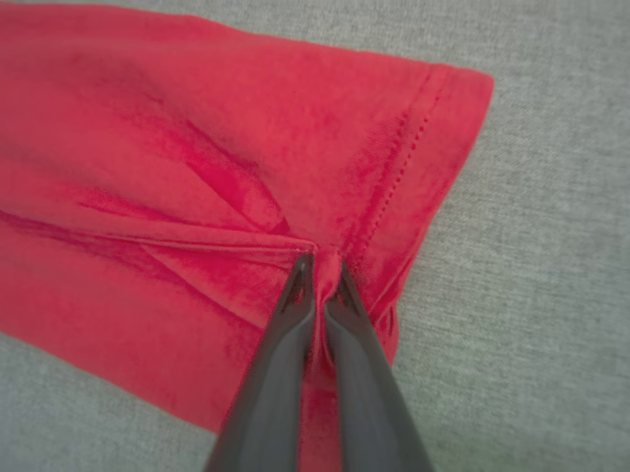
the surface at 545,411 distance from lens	0.092 meters.
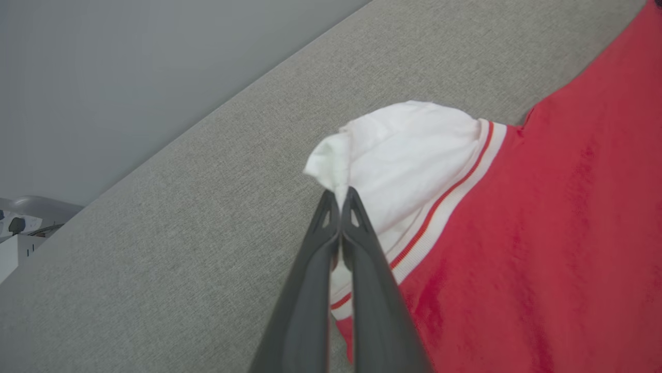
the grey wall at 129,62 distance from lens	0.330 meters.
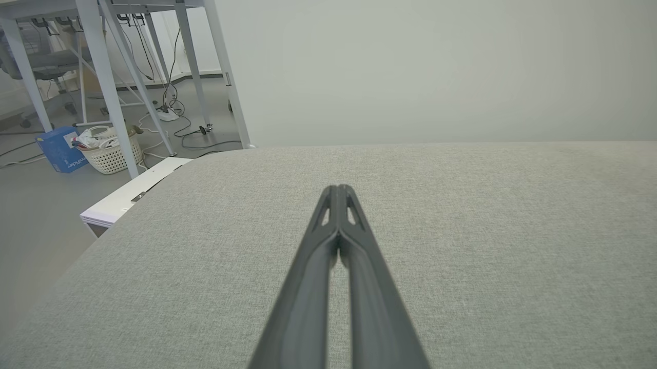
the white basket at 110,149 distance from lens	1.157 meters.
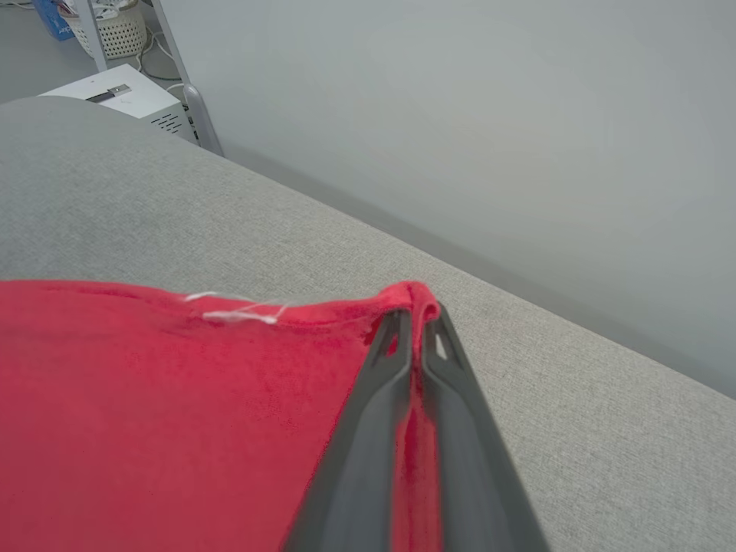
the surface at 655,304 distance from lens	0.421 meters.
